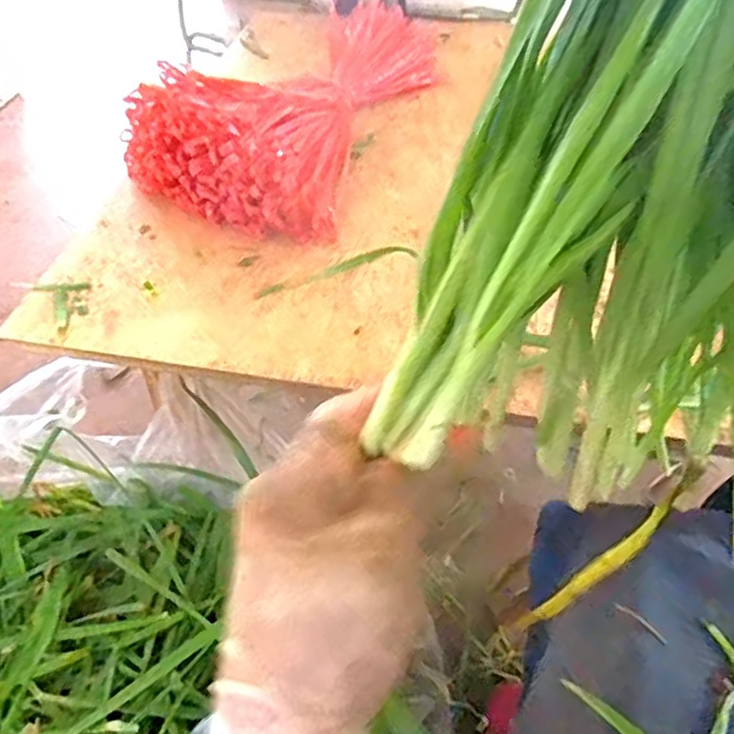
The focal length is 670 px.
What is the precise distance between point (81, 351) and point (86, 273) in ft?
0.29

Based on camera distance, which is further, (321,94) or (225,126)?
(321,94)

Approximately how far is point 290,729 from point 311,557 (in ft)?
0.15

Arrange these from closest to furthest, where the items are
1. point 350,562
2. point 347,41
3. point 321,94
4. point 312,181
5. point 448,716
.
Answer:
point 350,562 < point 448,716 < point 312,181 < point 321,94 < point 347,41

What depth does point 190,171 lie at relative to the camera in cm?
53.2

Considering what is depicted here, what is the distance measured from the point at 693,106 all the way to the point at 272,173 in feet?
1.18

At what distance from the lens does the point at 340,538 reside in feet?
0.60

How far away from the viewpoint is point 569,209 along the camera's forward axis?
0.582ft

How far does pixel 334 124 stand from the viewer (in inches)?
24.03

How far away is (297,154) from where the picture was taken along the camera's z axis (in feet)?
1.78

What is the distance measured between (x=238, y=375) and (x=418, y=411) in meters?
0.27

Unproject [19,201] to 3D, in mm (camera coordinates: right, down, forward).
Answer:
(-790, -376, 1511)

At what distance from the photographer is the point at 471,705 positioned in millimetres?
417

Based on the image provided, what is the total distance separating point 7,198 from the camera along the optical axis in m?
1.53

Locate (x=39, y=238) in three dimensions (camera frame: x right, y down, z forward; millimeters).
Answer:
(-695, -273, 1411)

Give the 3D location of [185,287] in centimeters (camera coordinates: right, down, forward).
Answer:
(-13.9, -6.1, 51.3)

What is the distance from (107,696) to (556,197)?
0.40 m

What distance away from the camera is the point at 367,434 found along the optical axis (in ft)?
0.67

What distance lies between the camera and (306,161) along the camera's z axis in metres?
0.55

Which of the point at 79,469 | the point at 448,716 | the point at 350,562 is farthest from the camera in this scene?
the point at 79,469

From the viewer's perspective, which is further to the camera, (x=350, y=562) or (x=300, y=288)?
(x=300, y=288)

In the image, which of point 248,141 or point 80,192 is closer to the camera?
point 248,141

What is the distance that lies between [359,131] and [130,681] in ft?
1.67
